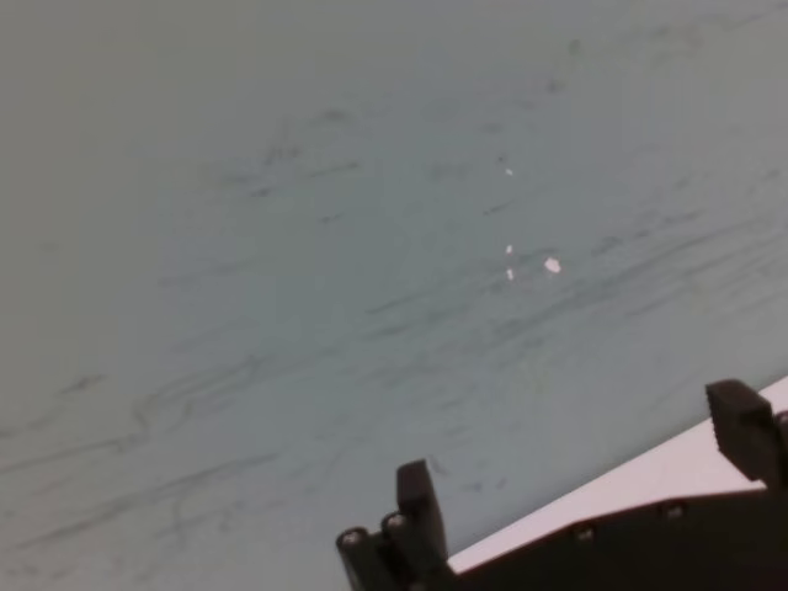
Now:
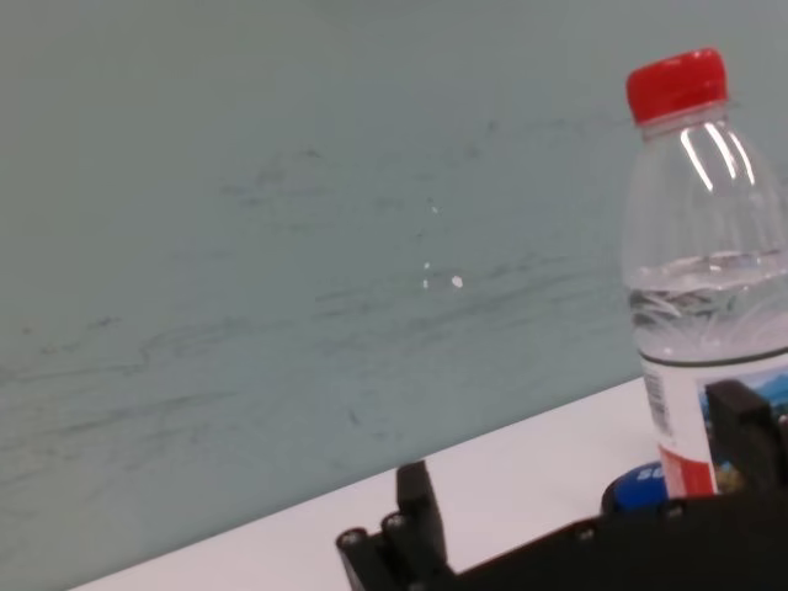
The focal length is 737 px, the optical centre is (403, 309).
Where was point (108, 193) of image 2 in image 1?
[61, 208]
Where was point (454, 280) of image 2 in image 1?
[549, 263]
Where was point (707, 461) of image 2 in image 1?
out of view
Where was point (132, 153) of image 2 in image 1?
[86, 147]
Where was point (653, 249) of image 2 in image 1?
out of view
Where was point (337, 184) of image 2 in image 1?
[373, 154]
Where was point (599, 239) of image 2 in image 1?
[739, 182]
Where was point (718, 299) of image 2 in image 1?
out of view
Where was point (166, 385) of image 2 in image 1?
[177, 458]
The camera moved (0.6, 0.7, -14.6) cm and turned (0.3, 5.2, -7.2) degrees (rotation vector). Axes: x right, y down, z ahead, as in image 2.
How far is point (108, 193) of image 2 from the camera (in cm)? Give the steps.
Match in image 1: (61, 208)
Lens distortion: small
With the camera's turn undone = (61, 208) rotated by (-0.3, -5.2, 7.2) degrees = (-7, 159)
Disparity in x = -7 - 108 = -115 px
Pixels from centre = -7 - 403 = -410 px
Depth = (focal length * move right - pixels from centre * move ahead) / disparity = (737 * 0.6 - (-410) * (-14.6)) / (-115) = (442.2 - 5986) / (-115) = -5543.8 / (-115) = 48.2 cm
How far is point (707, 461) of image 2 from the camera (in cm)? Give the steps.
Match in image 1: out of view, so can't triangulate
Depth ≈ 25.5 cm
